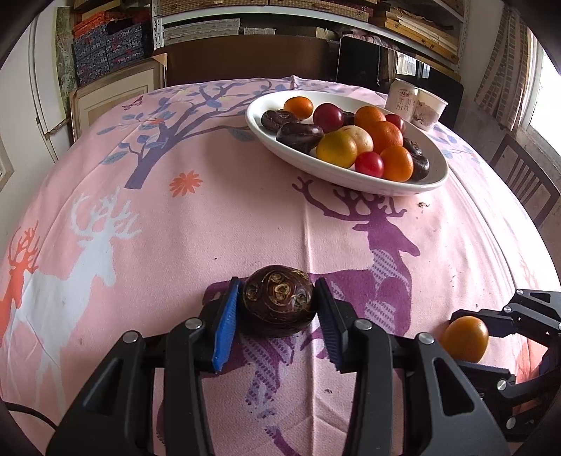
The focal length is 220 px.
Input: Work out how far the pink deer-print cloth located at (175, 228) is from the camera's viewpoint.
[A] 0.32 metres
[B] 0.15 metres
[C] 0.03 metres
[D] 0.07 metres
Output: [B]
Input: Work out how far the spot at (167, 220) is from the camera's viewpoint.
[A] 0.08 metres
[B] 0.05 metres
[C] 0.02 metres
[D] 0.15 metres
Output: [D]
Input: Work out how far the white oval bowl located at (351, 175) is from the camera's viewpoint.
[A] 0.03 metres
[B] 0.15 metres
[C] 0.09 metres
[D] 0.05 metres
Output: [B]
Input: Work out how far the spot at (237, 397) is from the camera's viewpoint.
[A] 0.04 metres
[B] 0.09 metres
Output: [B]
Input: Work out how far the spot at (389, 93) is from the camera's viewpoint.
[A] 0.18 metres
[B] 0.33 metres
[C] 0.64 metres
[D] 0.09 metres
Output: [B]
